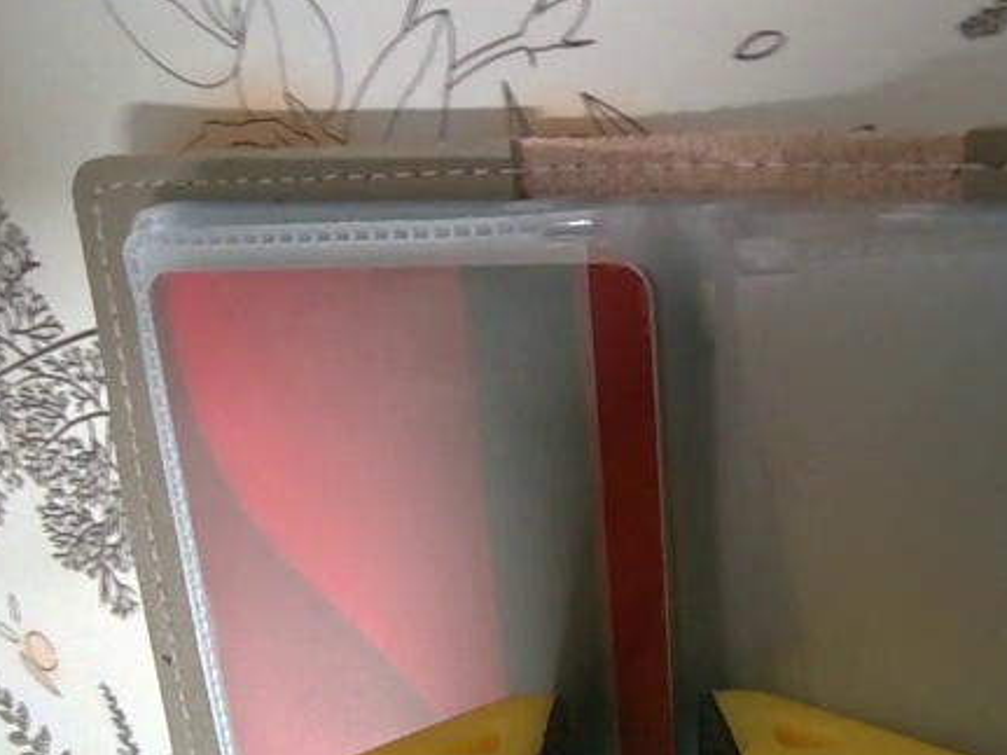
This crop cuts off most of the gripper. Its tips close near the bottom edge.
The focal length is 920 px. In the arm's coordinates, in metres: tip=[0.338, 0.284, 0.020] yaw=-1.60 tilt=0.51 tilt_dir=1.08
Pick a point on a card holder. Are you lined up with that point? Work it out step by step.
Card holder: at (996, 527)
Where the gripper would land: (640, 732)
Error right in the picture ≈ 0.032 m
Error up in the picture ≈ 0.029 m
Picture right, in the arm's axes = (cos(yaw), sin(yaw)) = (cos(-1.60), sin(-1.60)) = (-0.029, -1.000)
Picture up, in the arm's axes = (-sin(yaw), cos(yaw)) = (1.000, -0.029)
Move = error right · picture right + error up · picture up = 0.032 · (-0.029, -1.000) + 0.029 · (1.000, -0.029) = (0.028, -0.033) m
New position = tip + move = (0.338, 0.284) + (0.028, -0.033) = (0.366, 0.251) m
Distance to move = √(0.028² + (-0.033)²) = 0.043 m
Lined up (within 0.02 m)? 0.043 ≥ 0.02, so no
